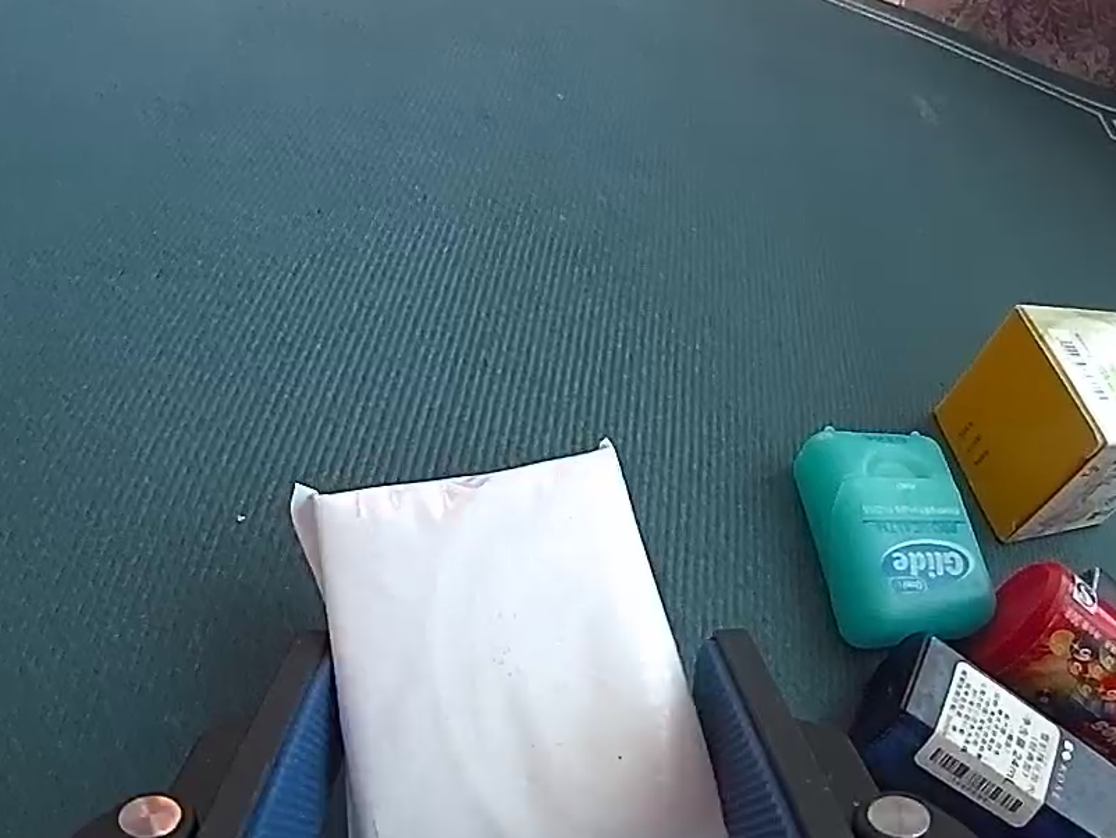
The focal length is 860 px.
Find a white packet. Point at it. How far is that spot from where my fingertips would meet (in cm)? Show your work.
Where the fingertips would meet: pixel (514, 656), depth ≈ 13.1 cm
White packet: pixel (525, 756), depth ≈ 10.5 cm
Ahead = object depth - fingertip depth = 10.5 - 13.1 = -2.6 cm
Right of the fingertips ≈ 0.1 cm
Down from the fingertips ≈ 0.7 cm
Distance = √(ahead² + right² + down²) = √((-2.6)² + 0.1² + 0.7²) = 2.7 cm
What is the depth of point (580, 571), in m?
0.120
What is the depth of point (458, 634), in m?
0.114
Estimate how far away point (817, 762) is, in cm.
8.7
